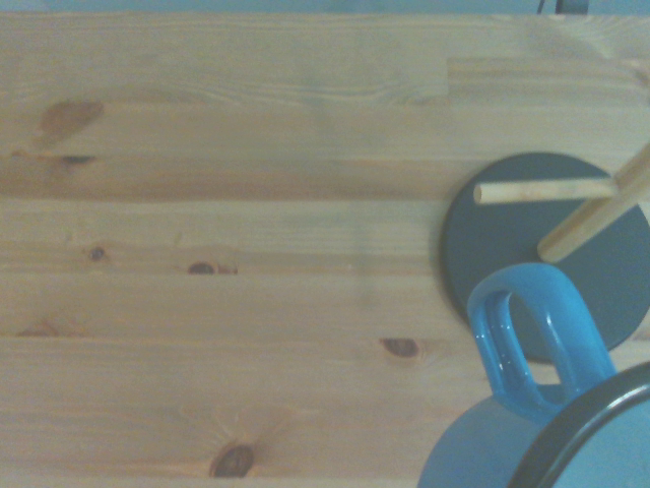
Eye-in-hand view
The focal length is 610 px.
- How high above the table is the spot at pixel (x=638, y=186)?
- 0.158 metres
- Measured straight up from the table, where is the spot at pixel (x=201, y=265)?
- 0.000 metres
